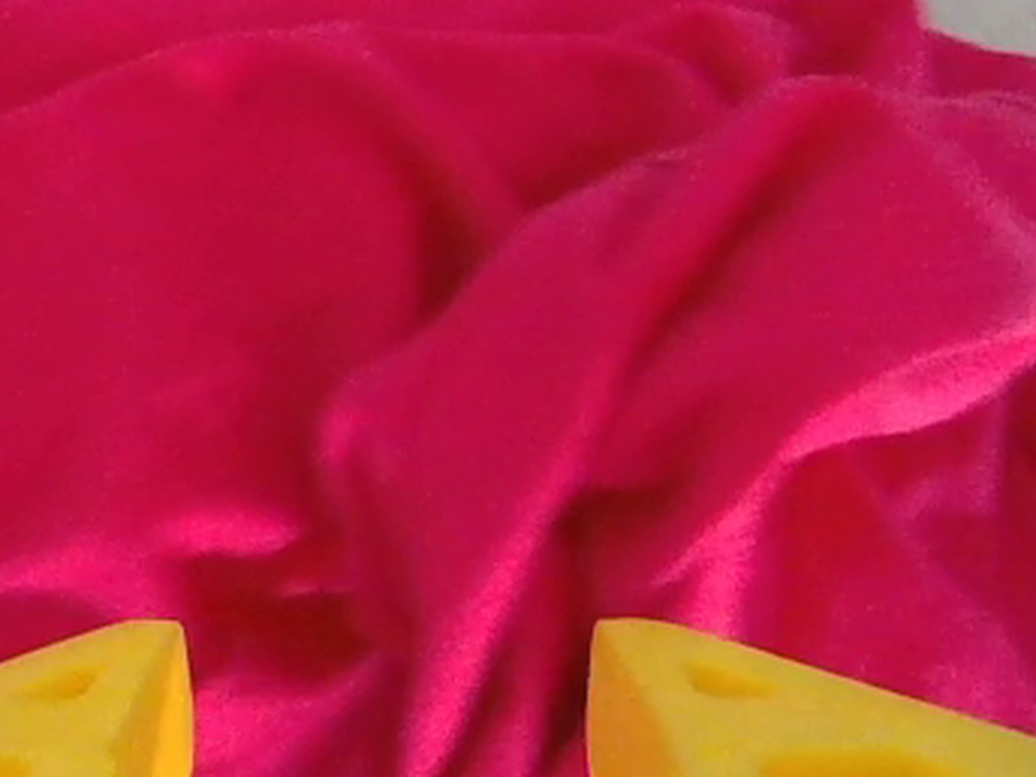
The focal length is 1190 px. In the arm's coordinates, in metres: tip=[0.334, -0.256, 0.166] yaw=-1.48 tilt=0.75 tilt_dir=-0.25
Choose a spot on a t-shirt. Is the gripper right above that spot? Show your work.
T-shirt: pixel (335, 296)
Where the gripper would land: (199, 608)
Offset right in the image ≈ 0.022 m
Offset up in the image ≈ 0.049 m
Image right, in the arm's axes = (cos(yaw), sin(yaw)) = (cos(-1.48), sin(-1.48)) = (0.091, -0.996)
Image up, in the arm's axes = (-sin(yaw), cos(yaw)) = (0.996, 0.091)
Move = offset right × image right + offset up × image up = 0.022 × (0.091, -0.996) + 0.049 × (0.996, 0.091) = (0.051, -0.017) m
New position = tip + move = (0.334, -0.256) + (0.051, -0.017) = (0.385, -0.273) m
Distance to move = √(0.051² + (-0.017)²) = 0.054 m
Lined up (within 0.02 m)? 0.054 ≥ 0.02, so no
